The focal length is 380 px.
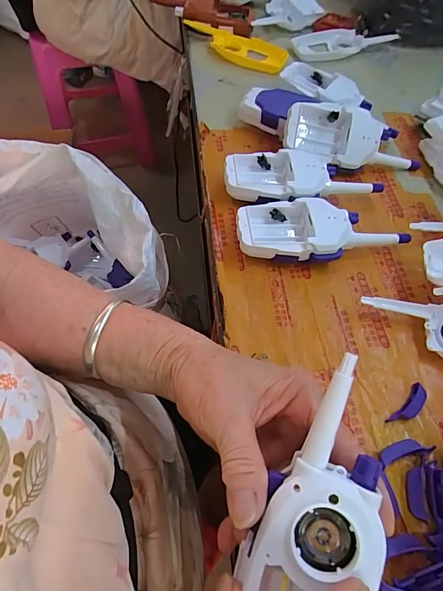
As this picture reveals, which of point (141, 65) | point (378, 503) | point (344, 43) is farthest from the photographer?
point (141, 65)

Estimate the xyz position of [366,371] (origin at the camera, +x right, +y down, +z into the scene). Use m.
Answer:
(0.121, 0.063, 0.319)

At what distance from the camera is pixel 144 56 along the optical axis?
1048mm

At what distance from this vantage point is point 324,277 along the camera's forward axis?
0.370 m

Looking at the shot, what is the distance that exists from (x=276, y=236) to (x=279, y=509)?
0.247 metres

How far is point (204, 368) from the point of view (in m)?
0.235

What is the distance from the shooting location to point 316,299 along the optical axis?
35.6cm

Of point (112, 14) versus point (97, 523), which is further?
point (112, 14)

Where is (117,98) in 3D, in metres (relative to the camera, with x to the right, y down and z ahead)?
(-0.426, -0.809, 1.569)

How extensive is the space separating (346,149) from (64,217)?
1.620 ft

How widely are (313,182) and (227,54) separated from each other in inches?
12.38

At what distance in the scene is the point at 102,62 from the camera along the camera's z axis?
1087 millimetres

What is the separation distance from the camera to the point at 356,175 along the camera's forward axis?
445 millimetres

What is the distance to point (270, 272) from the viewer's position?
36.8 cm

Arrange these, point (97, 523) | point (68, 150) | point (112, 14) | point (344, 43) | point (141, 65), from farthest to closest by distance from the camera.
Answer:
point (141, 65) > point (112, 14) > point (344, 43) > point (68, 150) > point (97, 523)

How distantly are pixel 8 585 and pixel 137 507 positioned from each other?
11.8 centimetres

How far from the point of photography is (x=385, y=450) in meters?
0.279

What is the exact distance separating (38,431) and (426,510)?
257mm

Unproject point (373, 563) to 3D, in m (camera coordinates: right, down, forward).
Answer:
(0.069, 0.122, 0.175)

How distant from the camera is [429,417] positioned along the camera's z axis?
301 mm

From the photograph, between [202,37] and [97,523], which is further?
[202,37]

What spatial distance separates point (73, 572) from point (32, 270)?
0.644ft

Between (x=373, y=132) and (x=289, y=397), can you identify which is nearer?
(x=289, y=397)
